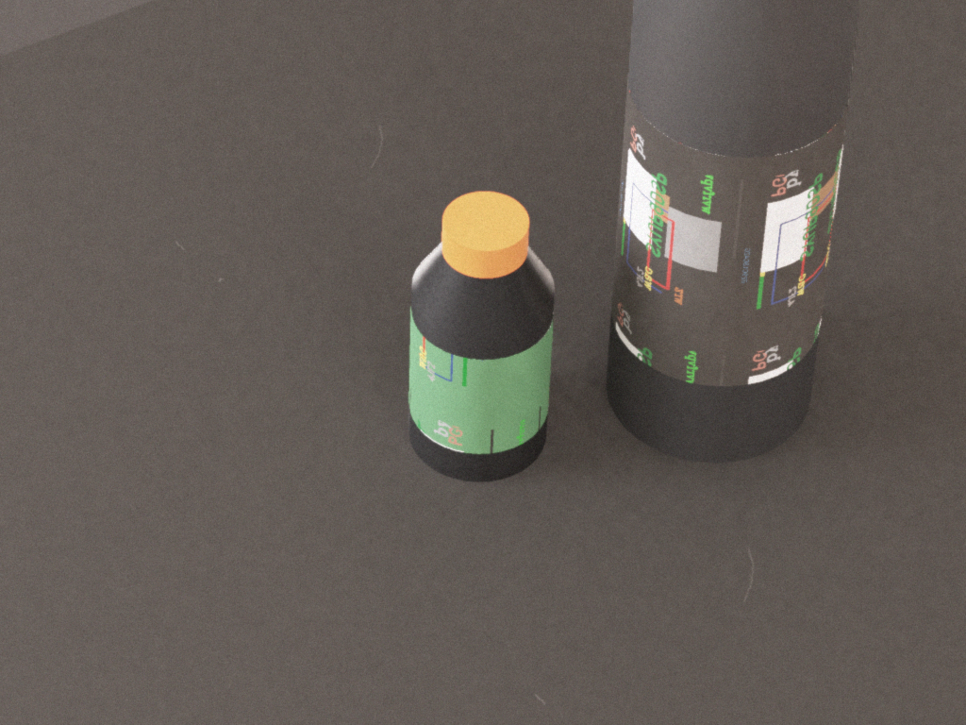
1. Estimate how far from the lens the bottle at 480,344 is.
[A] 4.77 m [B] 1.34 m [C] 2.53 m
B
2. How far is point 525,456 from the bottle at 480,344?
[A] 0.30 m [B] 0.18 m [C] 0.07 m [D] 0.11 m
C
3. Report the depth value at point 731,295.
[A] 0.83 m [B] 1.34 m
B
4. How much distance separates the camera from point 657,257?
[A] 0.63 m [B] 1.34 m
B
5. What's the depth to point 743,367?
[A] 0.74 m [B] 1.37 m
B
